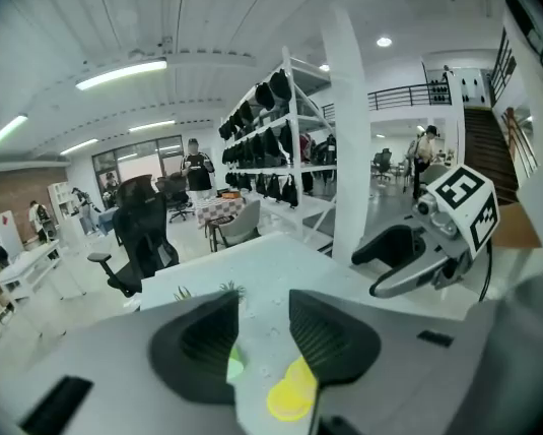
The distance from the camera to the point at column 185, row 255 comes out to 2.09 m.
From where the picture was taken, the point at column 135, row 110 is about 2.37 m away.
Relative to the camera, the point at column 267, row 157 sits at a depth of 1.77 m.
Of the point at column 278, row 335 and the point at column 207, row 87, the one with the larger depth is the point at column 207, row 87.
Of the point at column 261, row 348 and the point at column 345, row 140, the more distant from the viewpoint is the point at column 345, row 140.
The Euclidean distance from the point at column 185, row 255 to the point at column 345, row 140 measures 2.49 m.
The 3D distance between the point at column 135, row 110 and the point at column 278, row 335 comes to 4.73 m.
